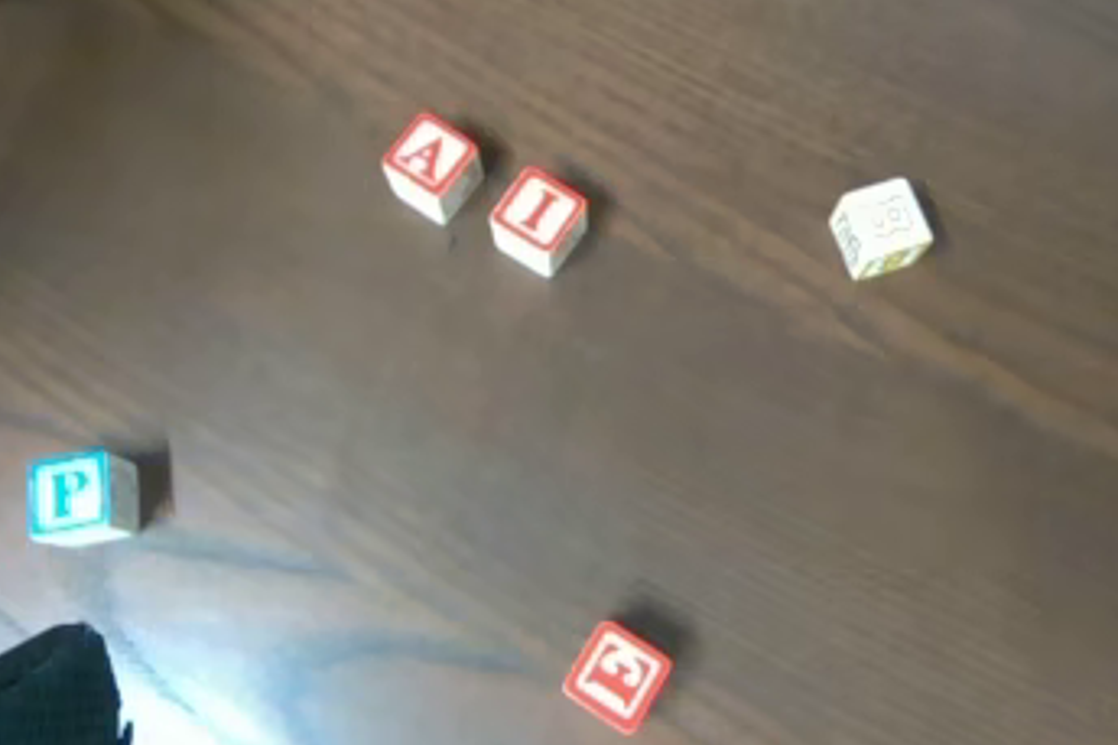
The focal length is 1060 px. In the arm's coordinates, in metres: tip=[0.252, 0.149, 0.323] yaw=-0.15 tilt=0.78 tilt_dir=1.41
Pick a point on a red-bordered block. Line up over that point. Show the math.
Red-bordered block: pixel (612, 684)
Going straight down, the gripper lands at: (607, 704)
Offset right in the picture ≈ 0.001 m
Offset up in the picture ≈ 0.006 m
Picture right, in the arm's axes = (cos(yaw), sin(yaw)) = (cos(-0.15), sin(-0.15)) = (0.989, -0.149)
Picture up, in the arm's axes = (-sin(yaw), cos(yaw)) = (0.149, 0.989)
Move = offset right · picture right + offset up · picture up = 0.001 · (0.989, -0.149) + 0.006 · (0.149, 0.989) = (0.002, 0.006) m
Goal = tip + move = (0.252, 0.149) + (0.002, 0.006) = (0.254, 0.155) m
Distance to move = √(0.002² + 0.006²) = 0.006 m
Lined up already (within 0.02 m)? 0.006 < 0.02, so yes
